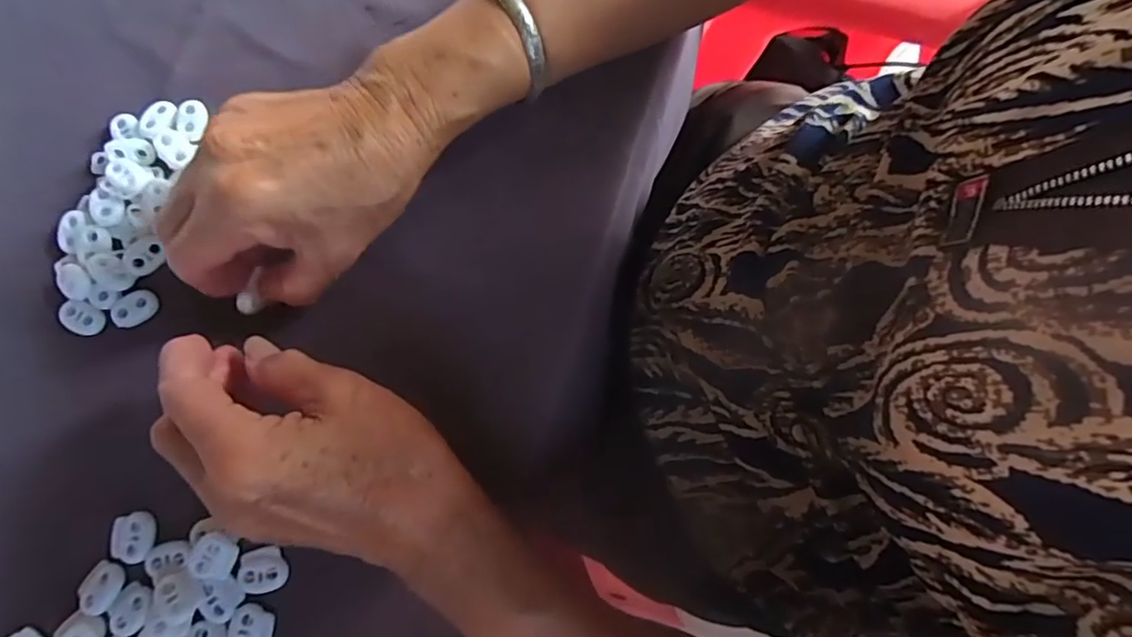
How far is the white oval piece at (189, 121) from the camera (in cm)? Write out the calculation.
Opposite edges: (192, 99), (192, 143)
Real size ~ 2.3 cm
Size in the image = 143 - 99 = 44 px
Focal length ~ 600 px
Distance from the camera = focal length * real size / size in the image = 600 * 2.3 / 44 = 31.4 cm
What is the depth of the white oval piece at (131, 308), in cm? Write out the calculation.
Opposite edges: (111, 319), (157, 298)
Real size ~ 2.6 cm
Size in the image = sqrt((157 - 111)**2 + (319 - 298)**2) = 51 px
Distance from the camera = focal length * real size / size in the image = 600 * 2.6 / 51 = 30.6 cm
